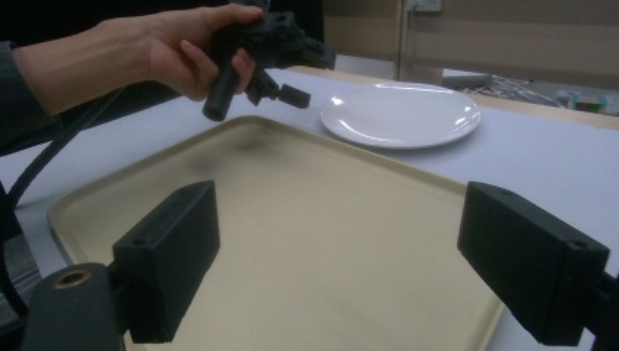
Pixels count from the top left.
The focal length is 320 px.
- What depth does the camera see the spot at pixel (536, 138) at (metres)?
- It's 0.349 m away.
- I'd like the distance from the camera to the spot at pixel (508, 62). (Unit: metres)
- Looks like 1.082 m.
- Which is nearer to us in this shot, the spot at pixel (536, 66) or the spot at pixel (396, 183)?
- The spot at pixel (396, 183).
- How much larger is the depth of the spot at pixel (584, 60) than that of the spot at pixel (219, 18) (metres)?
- Approximately 0.673 m.
